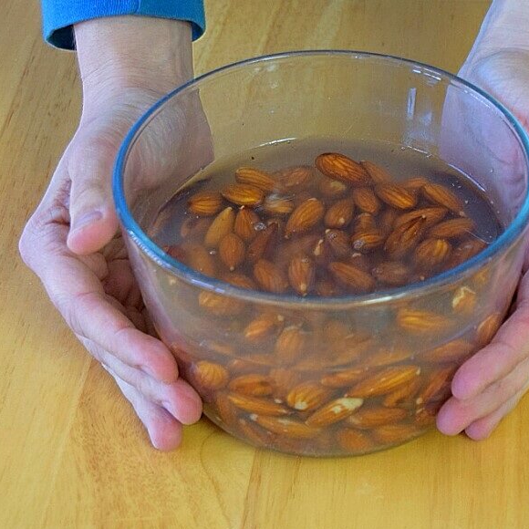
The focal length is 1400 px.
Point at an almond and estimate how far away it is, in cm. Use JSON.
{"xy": [384, 381], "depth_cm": 52.2}
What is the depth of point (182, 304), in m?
0.520
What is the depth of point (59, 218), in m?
0.624
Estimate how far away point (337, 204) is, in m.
0.577
